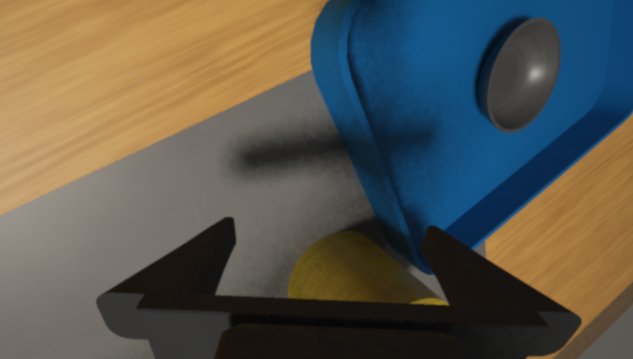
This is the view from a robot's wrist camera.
[request] camera to the bowl located at x=520, y=75 distance pls
No need to be exact.
[reply] 24 cm
[request] Report the depth value at the spot at x=419, y=224. No need to be exact.
[reply] 26 cm
[request] From the camera's viewpoint, is the tray located at x=436, y=77 closer in than the spot at x=559, y=139? (Y/N)
[reply] Y
